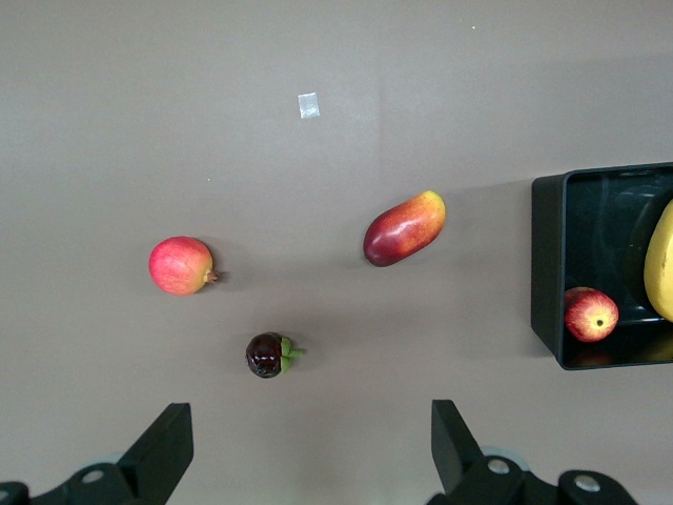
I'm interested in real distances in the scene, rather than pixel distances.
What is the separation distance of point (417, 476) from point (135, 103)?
26.77 inches

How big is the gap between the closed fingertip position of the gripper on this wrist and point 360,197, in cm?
41.4

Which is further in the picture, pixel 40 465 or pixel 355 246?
pixel 40 465

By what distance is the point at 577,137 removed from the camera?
0.532 m

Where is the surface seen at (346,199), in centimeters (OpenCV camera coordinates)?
(0.9, -7.8, 55.1)

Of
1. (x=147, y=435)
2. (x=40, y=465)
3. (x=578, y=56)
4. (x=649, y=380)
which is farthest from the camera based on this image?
(x=40, y=465)

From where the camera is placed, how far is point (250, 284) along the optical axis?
57.7 centimetres

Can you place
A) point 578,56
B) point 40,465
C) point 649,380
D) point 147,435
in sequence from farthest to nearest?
1. point 40,465
2. point 649,380
3. point 578,56
4. point 147,435

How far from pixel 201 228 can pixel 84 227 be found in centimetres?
16.4

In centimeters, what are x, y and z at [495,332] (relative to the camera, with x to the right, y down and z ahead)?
(22.6, 11.0, 58.9)

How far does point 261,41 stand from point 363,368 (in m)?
0.466

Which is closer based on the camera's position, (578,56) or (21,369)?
(578,56)

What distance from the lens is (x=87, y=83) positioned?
52.3cm

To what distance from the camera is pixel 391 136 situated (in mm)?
534

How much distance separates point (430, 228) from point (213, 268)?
0.989 ft

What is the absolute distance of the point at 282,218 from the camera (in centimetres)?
55.7

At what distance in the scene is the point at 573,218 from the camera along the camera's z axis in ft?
1.819

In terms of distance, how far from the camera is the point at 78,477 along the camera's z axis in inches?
4.08

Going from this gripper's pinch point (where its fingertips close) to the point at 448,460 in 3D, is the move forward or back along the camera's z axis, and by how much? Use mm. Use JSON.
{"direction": "back", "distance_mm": 38}

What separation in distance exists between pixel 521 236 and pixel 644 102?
0.226m

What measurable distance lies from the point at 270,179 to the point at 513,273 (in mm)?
361

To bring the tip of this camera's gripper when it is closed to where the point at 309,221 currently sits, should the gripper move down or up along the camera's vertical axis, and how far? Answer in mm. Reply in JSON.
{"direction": "up", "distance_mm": 111}

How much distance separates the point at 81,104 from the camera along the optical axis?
529 millimetres

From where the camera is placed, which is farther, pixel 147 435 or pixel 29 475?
pixel 29 475

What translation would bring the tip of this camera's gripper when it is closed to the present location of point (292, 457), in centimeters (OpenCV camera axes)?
(-6.3, 25.1, 47.0)

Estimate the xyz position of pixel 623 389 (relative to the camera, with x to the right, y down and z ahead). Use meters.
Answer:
(0.425, 0.199, 0.606)

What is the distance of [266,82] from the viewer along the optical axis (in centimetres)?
52.0
